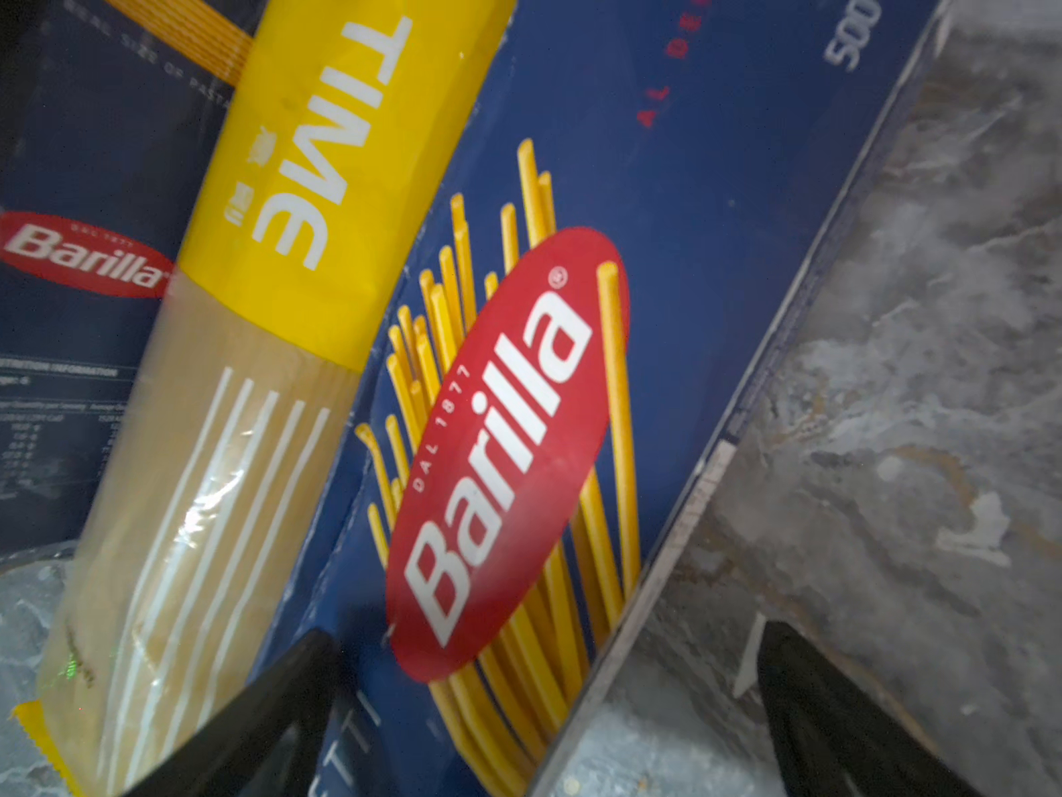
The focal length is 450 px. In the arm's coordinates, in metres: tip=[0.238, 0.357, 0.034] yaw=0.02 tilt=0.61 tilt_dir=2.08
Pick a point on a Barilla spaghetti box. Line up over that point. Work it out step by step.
Barilla spaghetti box: pixel (74, 110)
Where the gripper would land: (536, 651)
Error right in the image ≈ -0.097 m
Error up in the image ≈ 0.111 m
Image right, in the arm's axes = (cos(yaw), sin(yaw)) = (cos(0.02), sin(0.02)) = (1.000, 0.020)
Image up, in the arm's axes = (-sin(yaw), cos(yaw)) = (-0.020, 1.000)
Move = error right · image right + error up · image up = -0.097 · (1.000, 0.020) + 0.111 · (-0.020, 1.000) = (-0.099, 0.109) m
Goal = tip + move = (0.238, 0.357) + (-0.099, 0.109) = (0.139, 0.466) m
Length of the move = √((-0.099)² + 0.109²) = 0.147 m
Lined up already (within 0.02 m)? 0.147 ≥ 0.02, so no
